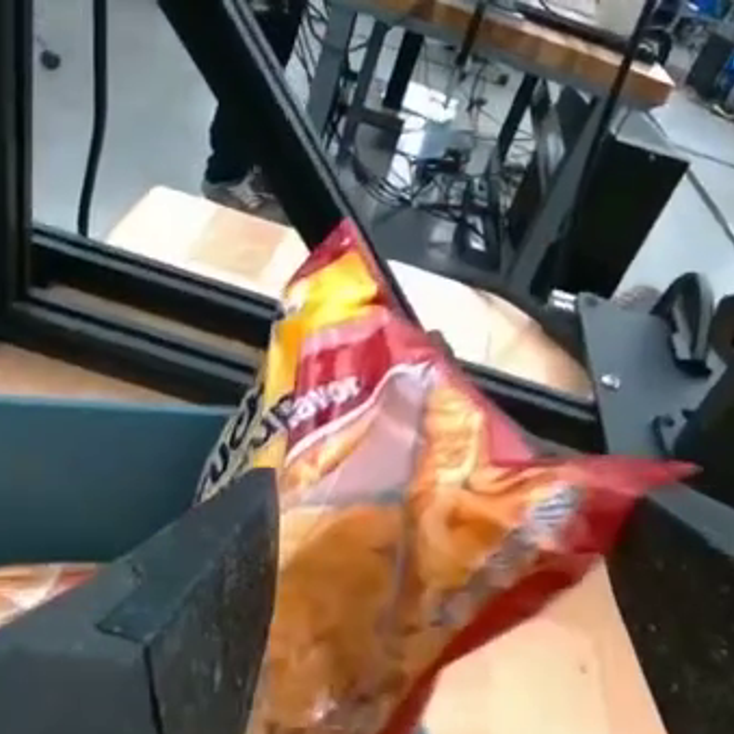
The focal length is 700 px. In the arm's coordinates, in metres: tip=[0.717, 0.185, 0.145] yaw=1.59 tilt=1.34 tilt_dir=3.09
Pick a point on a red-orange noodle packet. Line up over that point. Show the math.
Red-orange noodle packet: at (390, 468)
Where the gripper would land: (425, 510)
Gap right in the image: about -0.009 m
Gap up in the image: about -0.002 m
Image right, in the arm's axes = (cos(yaw), sin(yaw)) = (cos(1.59), sin(1.59)) = (-0.019, 1.000)
Image up, in the arm's axes = (-sin(yaw), cos(yaw)) = (-1.000, -0.019)
Move = gap right * image right + gap up * image up = -0.009 * (-0.019, 1.000) + (-0.002) * (-1.000, -0.019) = (0.002, -0.009) m
Target = tip + move = (0.717, 0.185) + (0.002, -0.009) = (0.719, 0.176) m
Distance to move = sqrt(0.002^2 + (-0.009)^2) = 0.009 m
Lined up already (within 0.02 m)? 0.009 < 0.02, so yes
